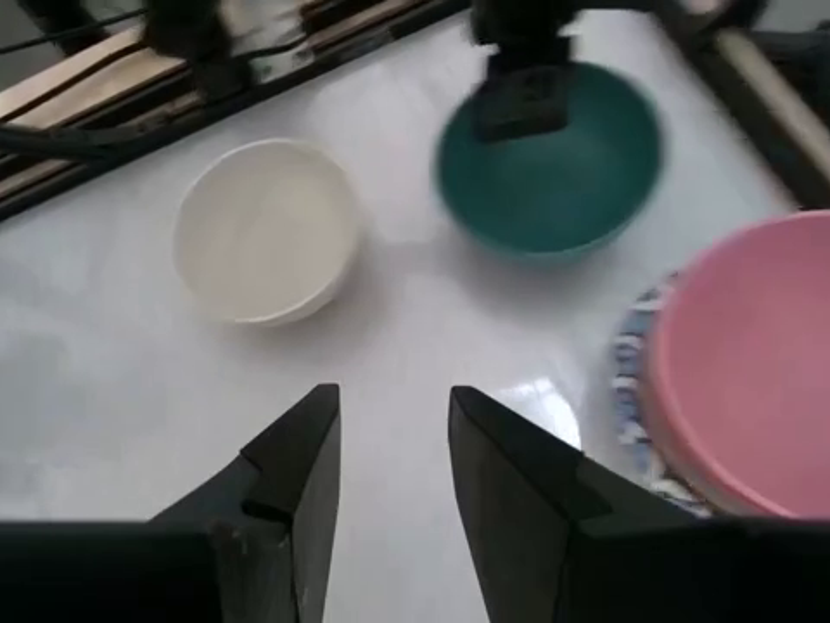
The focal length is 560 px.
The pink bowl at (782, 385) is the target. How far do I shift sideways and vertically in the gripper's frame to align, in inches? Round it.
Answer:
9 to the right, then 3 down
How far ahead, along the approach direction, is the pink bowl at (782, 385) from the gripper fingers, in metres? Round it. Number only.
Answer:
0.17
